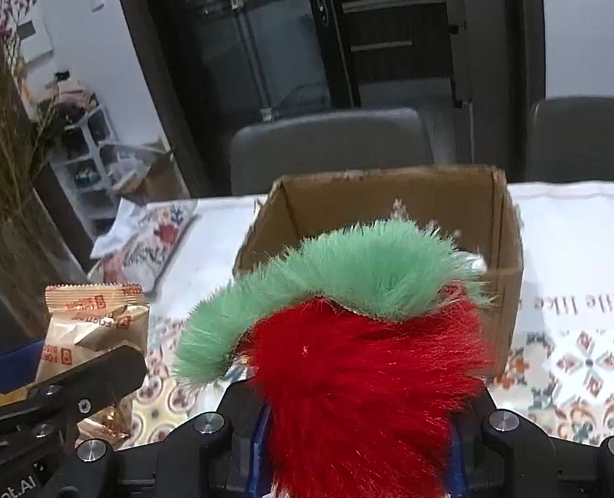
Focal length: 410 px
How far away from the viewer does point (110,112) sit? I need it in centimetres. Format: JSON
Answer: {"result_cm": 170.8}
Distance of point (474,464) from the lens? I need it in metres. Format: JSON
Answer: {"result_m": 0.065}
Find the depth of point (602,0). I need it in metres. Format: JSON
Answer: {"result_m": 0.862}
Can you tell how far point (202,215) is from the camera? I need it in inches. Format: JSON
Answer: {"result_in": 29.2}
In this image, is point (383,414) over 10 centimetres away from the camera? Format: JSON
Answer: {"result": false}
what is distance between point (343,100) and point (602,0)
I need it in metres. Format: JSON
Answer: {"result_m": 1.050}
